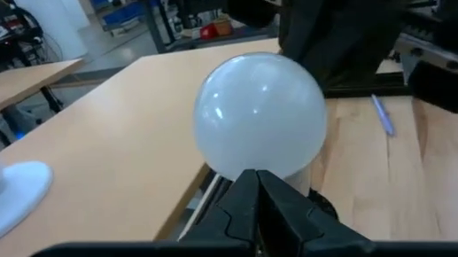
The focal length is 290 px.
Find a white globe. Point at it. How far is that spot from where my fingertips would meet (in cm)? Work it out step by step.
Where the fingertips would meet: pixel (257, 182), depth ≈ 11.0 cm
White globe: pixel (259, 112), depth ≈ 11.3 cm
Ahead = object depth − fingertip depth = 11.3 − 11.0 = 0.3 cm
Right of the fingertips ≈ 0.1 cm
Down from the fingertips ≈ -2.7 cm
Total distance = √(ahead² + right² + down²) = √(0.3² + 0.1² + (-2.7)²) = 2.7 cm
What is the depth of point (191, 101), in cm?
80.0
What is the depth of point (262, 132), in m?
0.112
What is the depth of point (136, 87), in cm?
101.5
